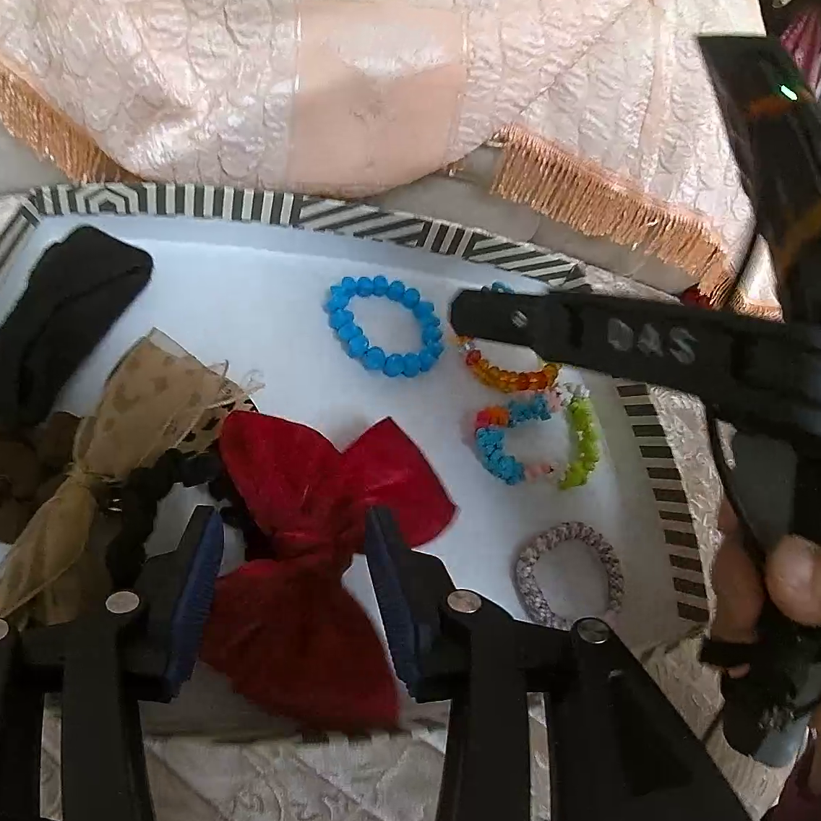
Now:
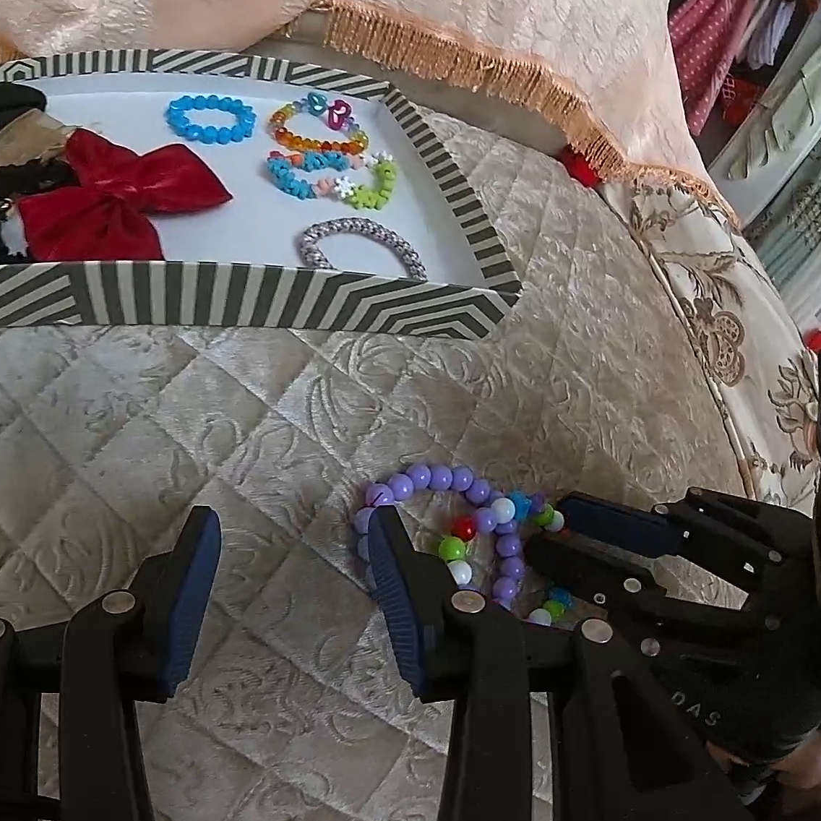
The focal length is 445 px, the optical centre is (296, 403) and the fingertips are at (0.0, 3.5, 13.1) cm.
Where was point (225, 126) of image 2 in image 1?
[410, 348]
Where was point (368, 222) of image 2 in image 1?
[581, 527]
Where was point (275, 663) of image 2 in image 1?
out of view
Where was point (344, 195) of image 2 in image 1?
[556, 481]
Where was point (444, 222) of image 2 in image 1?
[642, 506]
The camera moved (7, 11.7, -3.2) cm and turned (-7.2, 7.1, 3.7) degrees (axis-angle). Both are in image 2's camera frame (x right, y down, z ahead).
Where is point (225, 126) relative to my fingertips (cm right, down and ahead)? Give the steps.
In image 1: (410, 348)
Lens distortion: too large to triangulate
Estimated depth ≈ 23.0 cm
Right of the camera ≈ -4.3 cm
Down from the camera ≈ -16.8 cm
Offset = (right, down, depth) - fingertips = (-4.3, -16.8, 23.0) - (0.0, 3.5, 13.1) = (-4.3, -20.3, 9.9) cm
Between the fingers? no
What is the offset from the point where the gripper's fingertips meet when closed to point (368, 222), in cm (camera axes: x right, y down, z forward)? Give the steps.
In image 1: (581, 527)
Lens distortion: too large to triangulate
Estimated depth ≈ 21.0 cm
Right of the camera ≈ 3.6 cm
Down from the camera ≈ -9.1 cm
Offset = (right, down, depth) - fingertips = (3.6, -9.1, 21.0) - (0.0, 3.5, 13.1) = (3.6, -12.6, 7.9) cm
Between the fingers? no
